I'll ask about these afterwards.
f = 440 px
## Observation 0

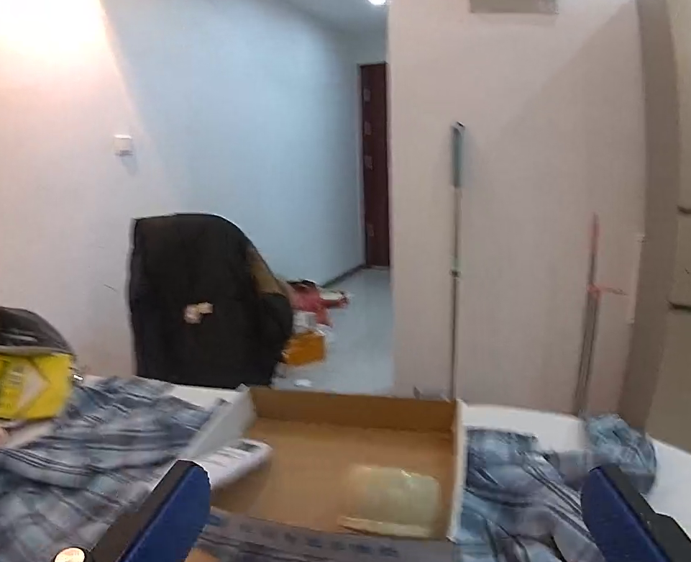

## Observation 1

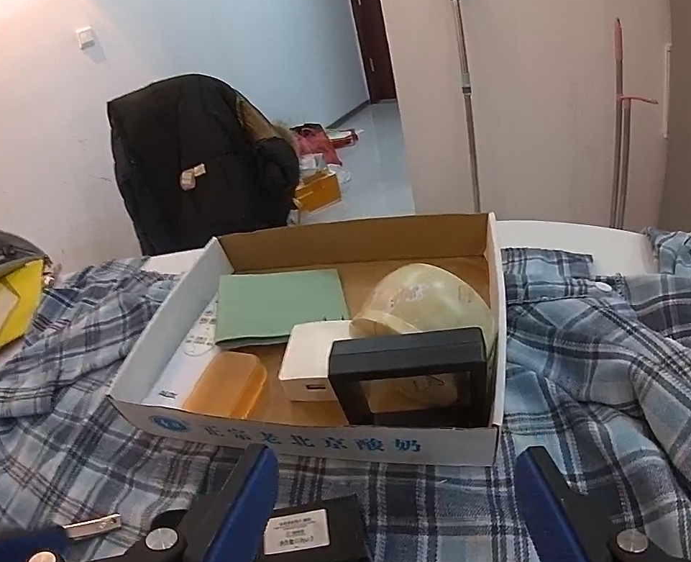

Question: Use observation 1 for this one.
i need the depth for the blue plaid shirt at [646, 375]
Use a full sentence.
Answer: The distance from the camera to the blue plaid shirt at [646, 375] is 0.18 meters.

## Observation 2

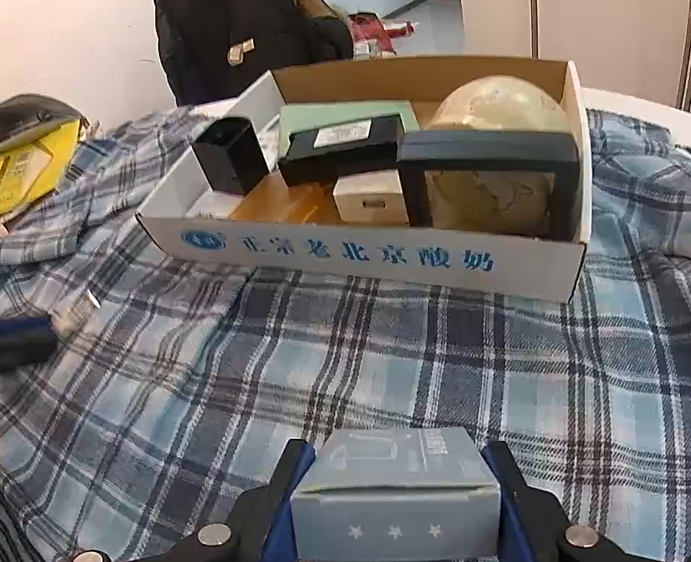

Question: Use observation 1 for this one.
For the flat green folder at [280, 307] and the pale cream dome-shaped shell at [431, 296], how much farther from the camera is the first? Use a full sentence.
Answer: Measured from the camera, the flat green folder at [280, 307] sits behind the pale cream dome-shaped shell at [431, 296] by 0.11 meters.

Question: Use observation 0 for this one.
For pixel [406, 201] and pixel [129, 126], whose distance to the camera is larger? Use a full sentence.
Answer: Between pixel [406, 201] and pixel [129, 126], the object deeper in the scene is pixel [129, 126].

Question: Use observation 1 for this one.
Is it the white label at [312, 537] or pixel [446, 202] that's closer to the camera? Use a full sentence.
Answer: In the comparison between the white label at [312, 537] and pixel [446, 202], the closer to the camera is the white label at [312, 537].

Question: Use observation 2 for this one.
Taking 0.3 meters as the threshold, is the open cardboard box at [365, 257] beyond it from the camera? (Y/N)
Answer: N

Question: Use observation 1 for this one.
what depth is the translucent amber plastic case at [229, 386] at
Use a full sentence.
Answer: Measured from the camera, the translucent amber plastic case at [229, 386] is 0.26 meters away.

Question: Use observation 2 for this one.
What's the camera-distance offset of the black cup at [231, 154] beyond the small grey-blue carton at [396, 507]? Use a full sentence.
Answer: From the viewpoint, the black cup at [231, 154] is farther than the small grey-blue carton at [396, 507] by approximately 0.15 meters.

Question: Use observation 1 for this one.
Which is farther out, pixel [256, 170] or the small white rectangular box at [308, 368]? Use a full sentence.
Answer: Of pixel [256, 170] and the small white rectangular box at [308, 368], the one with the larger depth is pixel [256, 170].

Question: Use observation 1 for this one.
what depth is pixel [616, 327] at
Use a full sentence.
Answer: The photo places pixel [616, 327] at a depth of 0.23 meters.

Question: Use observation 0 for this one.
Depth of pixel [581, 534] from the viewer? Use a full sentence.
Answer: The camera sees pixel [581, 534] at a depth of 0.24 meters.

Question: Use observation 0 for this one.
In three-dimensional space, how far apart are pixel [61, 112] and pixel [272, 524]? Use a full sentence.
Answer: The straight-line distance between pixel [61, 112] and pixel [272, 524] is 1.98 meters.

